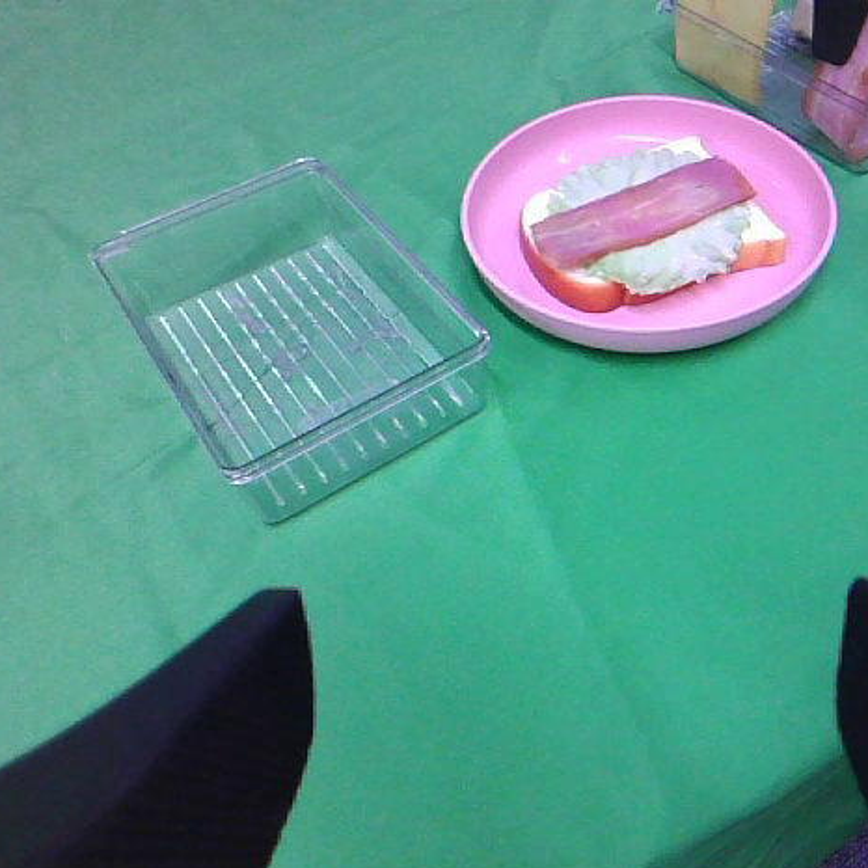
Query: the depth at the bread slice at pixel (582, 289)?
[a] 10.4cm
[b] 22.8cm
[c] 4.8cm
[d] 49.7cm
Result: [d]
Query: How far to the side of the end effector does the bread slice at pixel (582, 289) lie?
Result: right 1.1cm
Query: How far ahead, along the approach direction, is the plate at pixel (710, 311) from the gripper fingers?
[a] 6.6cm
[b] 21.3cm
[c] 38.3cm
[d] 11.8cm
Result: [c]
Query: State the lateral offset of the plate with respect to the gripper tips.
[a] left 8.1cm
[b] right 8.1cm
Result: [b]
